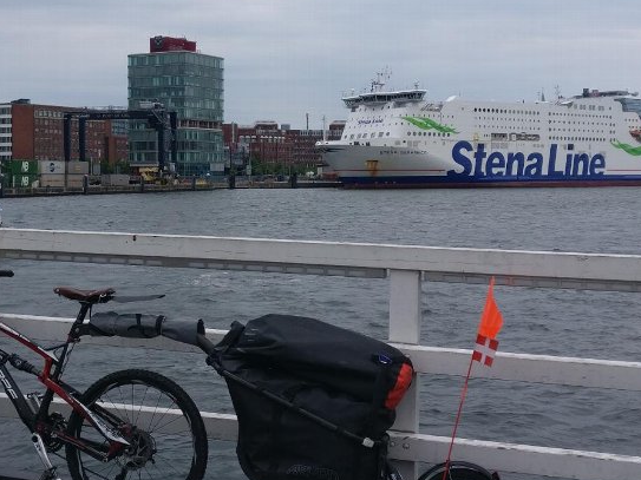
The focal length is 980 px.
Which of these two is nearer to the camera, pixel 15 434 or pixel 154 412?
pixel 154 412

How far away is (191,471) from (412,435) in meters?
0.83

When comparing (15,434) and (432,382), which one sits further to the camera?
(432,382)

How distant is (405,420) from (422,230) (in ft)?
143

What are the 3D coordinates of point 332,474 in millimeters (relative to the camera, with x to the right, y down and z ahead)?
(35, 781, 3374)

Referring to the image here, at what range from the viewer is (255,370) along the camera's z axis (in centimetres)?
346

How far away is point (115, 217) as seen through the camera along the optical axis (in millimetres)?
55661

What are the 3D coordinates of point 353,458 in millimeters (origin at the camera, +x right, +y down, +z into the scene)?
(105, 722, 3359)

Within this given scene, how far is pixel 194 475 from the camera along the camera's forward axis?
369 centimetres

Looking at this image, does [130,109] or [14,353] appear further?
[130,109]

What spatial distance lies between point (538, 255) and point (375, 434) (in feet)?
2.63

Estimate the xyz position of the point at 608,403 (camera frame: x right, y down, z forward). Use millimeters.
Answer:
(3461, 1963, 12396)

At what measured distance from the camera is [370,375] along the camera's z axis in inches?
132

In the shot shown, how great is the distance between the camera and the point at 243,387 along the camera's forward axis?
343cm

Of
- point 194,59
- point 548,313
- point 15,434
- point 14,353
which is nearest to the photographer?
point 14,353

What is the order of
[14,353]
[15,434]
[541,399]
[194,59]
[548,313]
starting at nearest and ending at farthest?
[14,353], [15,434], [541,399], [548,313], [194,59]

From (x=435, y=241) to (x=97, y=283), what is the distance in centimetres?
1909

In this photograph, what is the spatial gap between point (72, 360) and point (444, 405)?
16.0 ft

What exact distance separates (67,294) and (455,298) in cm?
1781

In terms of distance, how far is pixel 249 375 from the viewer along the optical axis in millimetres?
3453

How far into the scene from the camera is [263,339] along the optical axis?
3.44 m

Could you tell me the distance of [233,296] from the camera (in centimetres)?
2175

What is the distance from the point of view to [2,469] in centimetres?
425
